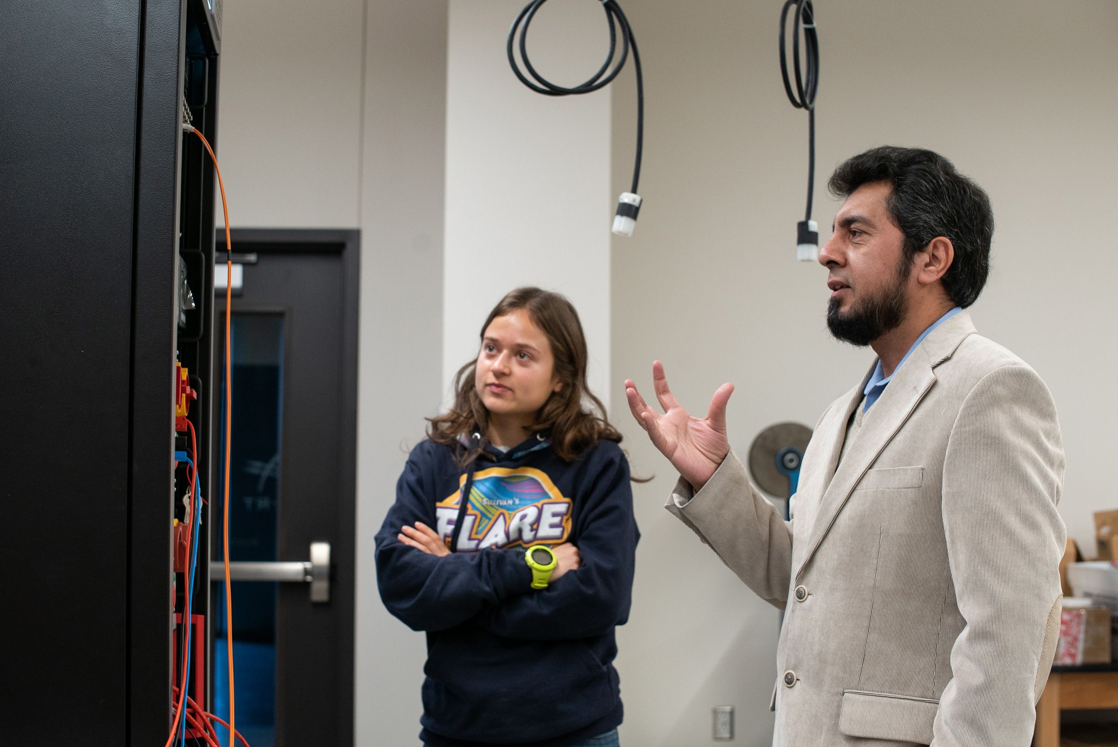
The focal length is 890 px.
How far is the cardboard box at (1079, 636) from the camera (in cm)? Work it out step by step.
Edges: (1082, 607), (1082, 664)
Physical size ≈ 17.5 cm
Apparent size = 664 − 607 = 57 px
Depth = focal length × physical size ÷ apparent size = 890 × 17.5 ÷ 57 = 273.2 cm
